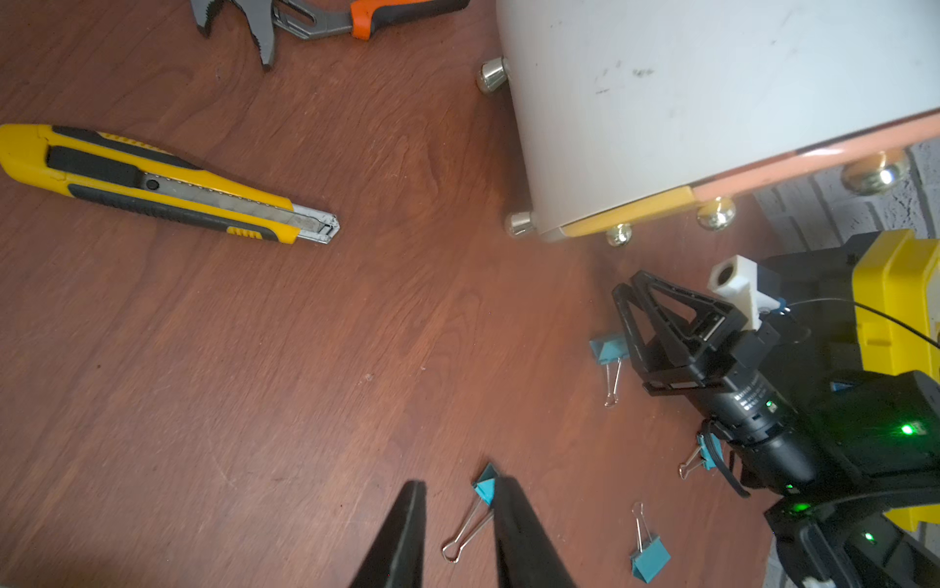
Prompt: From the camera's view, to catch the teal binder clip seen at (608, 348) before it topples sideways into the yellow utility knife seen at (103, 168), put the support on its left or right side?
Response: left

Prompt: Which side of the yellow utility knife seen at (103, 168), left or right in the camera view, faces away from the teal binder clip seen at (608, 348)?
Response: left

